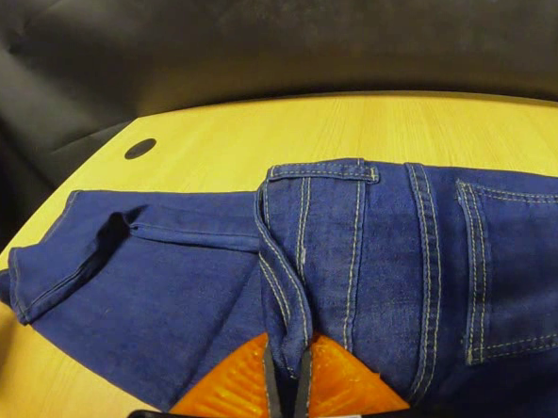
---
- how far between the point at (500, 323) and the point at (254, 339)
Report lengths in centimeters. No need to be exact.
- Just about 12cm.
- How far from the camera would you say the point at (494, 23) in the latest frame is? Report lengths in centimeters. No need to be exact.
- I'd say 22cm.
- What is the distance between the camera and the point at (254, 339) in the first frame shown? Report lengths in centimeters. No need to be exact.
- I'd say 13cm.
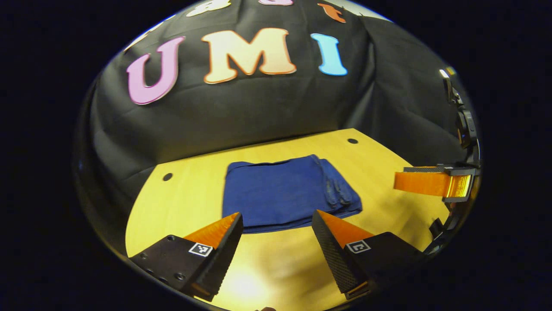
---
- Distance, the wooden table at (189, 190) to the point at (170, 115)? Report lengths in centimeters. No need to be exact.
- It's about 33cm.
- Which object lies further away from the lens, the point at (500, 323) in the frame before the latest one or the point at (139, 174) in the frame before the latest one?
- The farther one is the point at (139, 174) in the frame before the latest one.
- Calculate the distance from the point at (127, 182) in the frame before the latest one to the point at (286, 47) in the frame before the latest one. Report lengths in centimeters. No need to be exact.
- Around 26cm.
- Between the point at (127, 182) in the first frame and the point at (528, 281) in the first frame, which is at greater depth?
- The point at (127, 182) in the first frame, by depth.
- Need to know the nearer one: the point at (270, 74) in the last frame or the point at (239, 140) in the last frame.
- The closer one is the point at (270, 74) in the last frame.
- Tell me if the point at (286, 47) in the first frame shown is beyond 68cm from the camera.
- no
